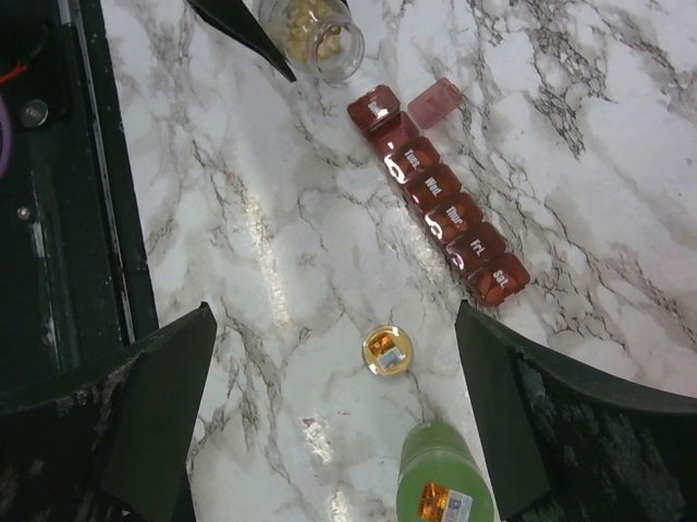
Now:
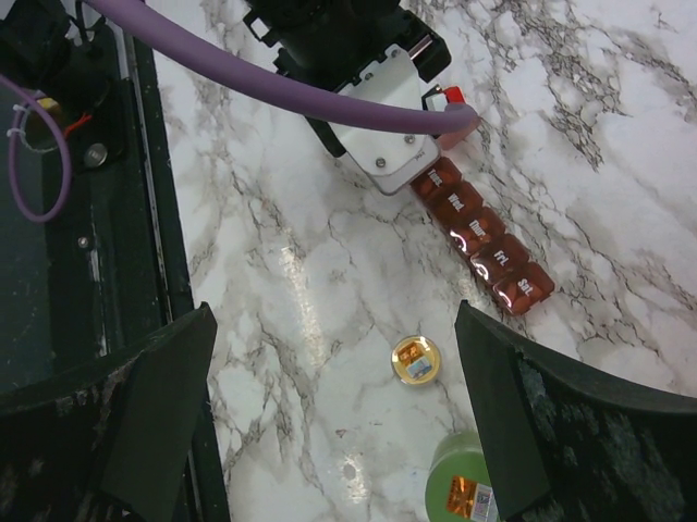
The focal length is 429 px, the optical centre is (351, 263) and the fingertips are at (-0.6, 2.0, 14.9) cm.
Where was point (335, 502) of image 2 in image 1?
[302, 491]
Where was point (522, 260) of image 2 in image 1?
[498, 250]
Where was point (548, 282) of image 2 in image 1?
[523, 273]
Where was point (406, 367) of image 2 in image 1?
[377, 357]
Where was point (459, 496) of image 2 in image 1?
[430, 502]
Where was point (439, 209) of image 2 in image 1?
[415, 192]
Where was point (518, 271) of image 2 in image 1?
[494, 261]
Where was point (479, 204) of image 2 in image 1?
[457, 190]
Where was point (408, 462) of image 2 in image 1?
[377, 452]
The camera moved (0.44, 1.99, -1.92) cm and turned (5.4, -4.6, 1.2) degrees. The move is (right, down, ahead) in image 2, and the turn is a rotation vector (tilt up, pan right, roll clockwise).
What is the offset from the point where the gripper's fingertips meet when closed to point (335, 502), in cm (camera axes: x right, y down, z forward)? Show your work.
Same point in image 1: (302, 491)
Lens distortion: small
With the camera's turn undone = (302, 491) rotated by (-5.4, 4.6, -1.2) degrees = (340, 545)
Parallax in y = 545 - 502 = 43 px
Pixels from centre = 545 - 263 = 282 px
Depth = (focal length * move down - pixels from centre * move ahead) / parallax = (429 * 1.99 - 282 * (-1.92)) / 43 = (853.71 - (-541.44)) / 43 = 1395.15 / 43 = 32.4 cm
Right of the camera ~ -1.2 cm
Down from the camera ~ 18.3 cm
Offset = (right, down, depth) - fingertips = (-1.2, 18.3, 32.4) - (-0.6, 2.0, 14.9) = (-0.6, 16.3, 17.5) cm
Between the fingers? no
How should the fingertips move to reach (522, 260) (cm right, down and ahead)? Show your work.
Same point in image 1: (498, 250)
Lens distortion: small
With the camera's turn undone = (498, 250) rotated by (-5.4, 4.6, -1.2) degrees = (538, 287)
Parallax in y = 287 - 260 = 27 px
Pixels from centre = 287 - 263 = 24 px
Depth = (focal length * move down - pixels from centre * move ahead) / parallax = (429 * 1.99 - 24 * (-1.92)) / 27 = (853.71 - (-46.08)) / 27 = 899.79 / 27 = 33.3 cm
Right of the camera = (x - centre x) * depth / focal length = (522 - 351) * 33.3 / 429 = 13.3 cm
Down from the camera = (y - centre y) * depth / focal length = (260 - 263) * 33.3 / 429 = -0.2 cm
Offset = (right, down, depth) - fingertips = (13.3, -0.2, 33.3) - (-0.6, 2.0, 14.9) = (13.9, -2.2, 18.4) cm
Between the fingers? no
